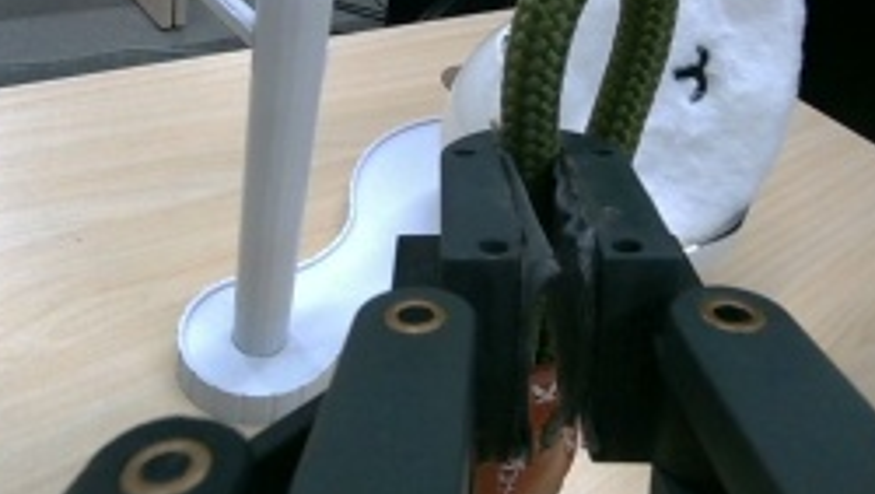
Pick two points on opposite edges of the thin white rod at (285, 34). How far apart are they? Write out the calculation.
Real size ≈ 1.8 cm
Edges: (256, 31), (326, 40)
Size in pixels = √((326 − 256)² + (40 − 31)²) = 71 px
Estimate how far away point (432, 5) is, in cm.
153.7
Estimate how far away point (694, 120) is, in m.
0.304
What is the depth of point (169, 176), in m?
0.359
